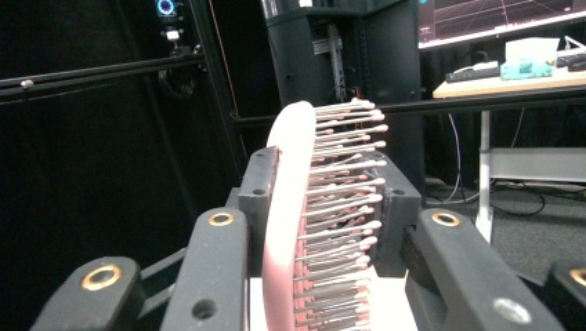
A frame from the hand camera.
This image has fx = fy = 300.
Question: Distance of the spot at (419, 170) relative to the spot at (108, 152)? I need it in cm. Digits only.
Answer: 141.4

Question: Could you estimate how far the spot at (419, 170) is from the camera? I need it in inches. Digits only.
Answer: 60.8

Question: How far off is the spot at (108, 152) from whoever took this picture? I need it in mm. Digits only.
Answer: 1126

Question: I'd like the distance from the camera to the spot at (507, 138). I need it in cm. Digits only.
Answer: 149.8

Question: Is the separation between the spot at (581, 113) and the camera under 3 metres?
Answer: yes

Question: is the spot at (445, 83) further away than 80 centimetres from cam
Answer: yes

